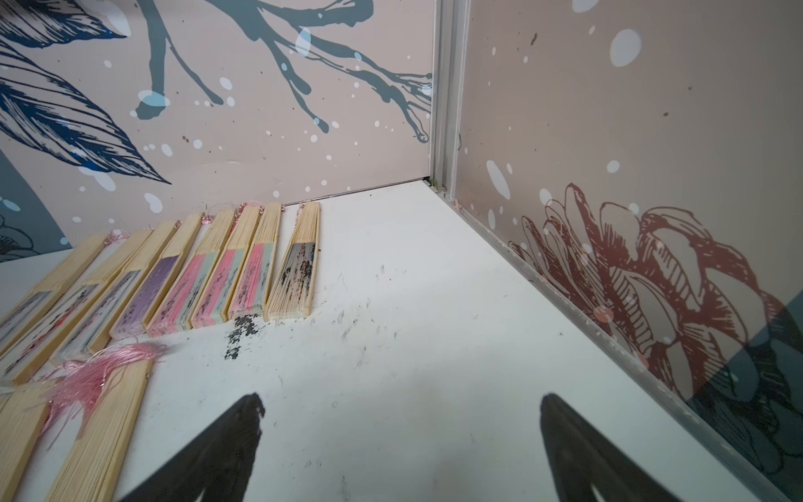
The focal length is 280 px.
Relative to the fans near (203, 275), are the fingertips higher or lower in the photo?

Lower.

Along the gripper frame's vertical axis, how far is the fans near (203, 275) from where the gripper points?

7.1 cm down.

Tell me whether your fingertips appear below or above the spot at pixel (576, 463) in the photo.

Above.

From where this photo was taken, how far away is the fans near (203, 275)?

30.3 cm.

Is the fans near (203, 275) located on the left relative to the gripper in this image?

Yes.

